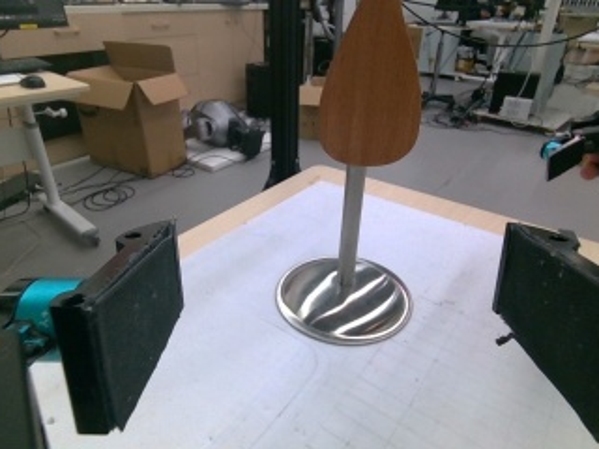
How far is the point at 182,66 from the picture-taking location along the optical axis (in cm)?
286.1

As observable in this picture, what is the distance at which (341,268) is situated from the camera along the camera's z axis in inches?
17.23

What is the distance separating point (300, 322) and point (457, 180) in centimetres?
216.5

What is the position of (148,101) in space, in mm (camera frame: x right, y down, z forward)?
(-751, -612, 2016)

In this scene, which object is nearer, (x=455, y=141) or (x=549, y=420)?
(x=549, y=420)

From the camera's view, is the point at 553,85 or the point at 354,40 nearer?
the point at 354,40

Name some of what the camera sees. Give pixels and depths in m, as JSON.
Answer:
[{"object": "blade", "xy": [371, 79], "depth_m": 0.281}]

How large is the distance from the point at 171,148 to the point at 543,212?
79.28 inches

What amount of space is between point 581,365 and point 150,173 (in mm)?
2372

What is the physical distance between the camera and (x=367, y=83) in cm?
28.3

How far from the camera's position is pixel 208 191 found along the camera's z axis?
2.121 m

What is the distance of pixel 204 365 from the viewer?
364 mm

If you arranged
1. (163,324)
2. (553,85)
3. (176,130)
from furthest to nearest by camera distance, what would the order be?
(553,85) > (176,130) > (163,324)

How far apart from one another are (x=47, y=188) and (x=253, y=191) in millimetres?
938

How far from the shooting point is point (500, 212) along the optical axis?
6.582 ft

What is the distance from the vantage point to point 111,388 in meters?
0.067

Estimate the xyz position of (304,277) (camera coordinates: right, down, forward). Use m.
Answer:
(0.005, 0.061, 0.469)

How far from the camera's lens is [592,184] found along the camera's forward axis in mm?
2329
